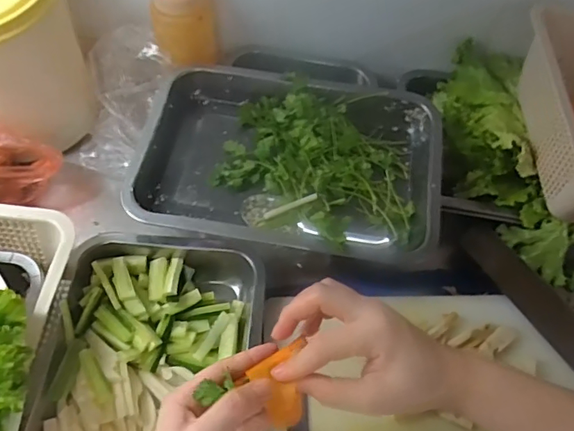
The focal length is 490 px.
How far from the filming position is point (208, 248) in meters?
0.505

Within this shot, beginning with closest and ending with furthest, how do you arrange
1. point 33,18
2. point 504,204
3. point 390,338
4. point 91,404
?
1. point 390,338
2. point 91,404
3. point 33,18
4. point 504,204

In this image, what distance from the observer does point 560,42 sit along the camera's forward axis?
0.554m

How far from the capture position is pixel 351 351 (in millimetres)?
311

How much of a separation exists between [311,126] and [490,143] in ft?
0.652

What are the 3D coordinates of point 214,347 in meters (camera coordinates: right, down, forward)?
(-0.070, 0.127, 0.470)

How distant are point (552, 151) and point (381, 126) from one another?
0.590 feet

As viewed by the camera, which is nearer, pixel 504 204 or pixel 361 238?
pixel 361 238

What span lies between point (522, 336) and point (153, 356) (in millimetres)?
357

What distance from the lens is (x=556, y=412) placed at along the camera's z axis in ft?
0.993

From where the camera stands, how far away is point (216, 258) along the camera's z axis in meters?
0.528

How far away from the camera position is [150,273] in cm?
48.8

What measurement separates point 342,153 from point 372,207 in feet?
0.223

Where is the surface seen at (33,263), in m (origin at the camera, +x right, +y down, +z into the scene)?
(-0.247, 0.047, 0.473)

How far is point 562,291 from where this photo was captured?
0.531 metres

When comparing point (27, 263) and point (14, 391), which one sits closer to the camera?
point (14, 391)

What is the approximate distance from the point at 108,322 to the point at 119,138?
232mm

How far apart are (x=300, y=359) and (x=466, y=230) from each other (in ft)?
0.987

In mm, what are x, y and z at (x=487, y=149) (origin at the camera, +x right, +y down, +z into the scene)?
(222, -73, 539)

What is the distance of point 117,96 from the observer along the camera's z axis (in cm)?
55.4

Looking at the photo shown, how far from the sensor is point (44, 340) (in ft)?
1.428

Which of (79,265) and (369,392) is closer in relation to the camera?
(369,392)

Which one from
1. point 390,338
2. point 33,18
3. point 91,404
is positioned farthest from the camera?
point 33,18
